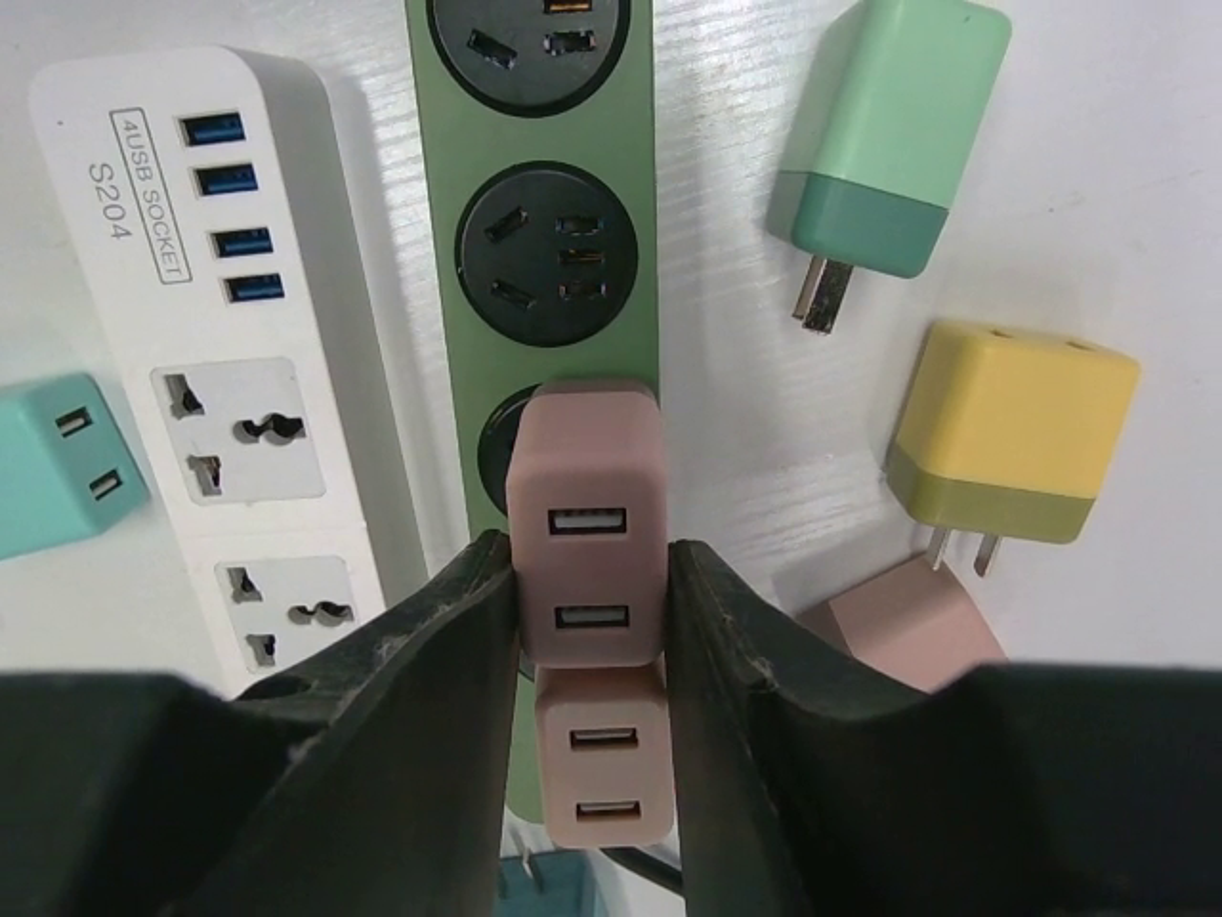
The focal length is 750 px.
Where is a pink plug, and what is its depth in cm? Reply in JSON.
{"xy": [587, 469], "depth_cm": 12.0}
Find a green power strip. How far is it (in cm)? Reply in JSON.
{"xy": [541, 85], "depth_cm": 13.8}
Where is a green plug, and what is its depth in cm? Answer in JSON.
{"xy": [892, 106], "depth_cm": 12.7}
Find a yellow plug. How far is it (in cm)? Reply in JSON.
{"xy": [1003, 447], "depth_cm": 16.3}
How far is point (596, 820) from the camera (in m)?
0.145
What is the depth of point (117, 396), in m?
0.199
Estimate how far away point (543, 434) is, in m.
0.130
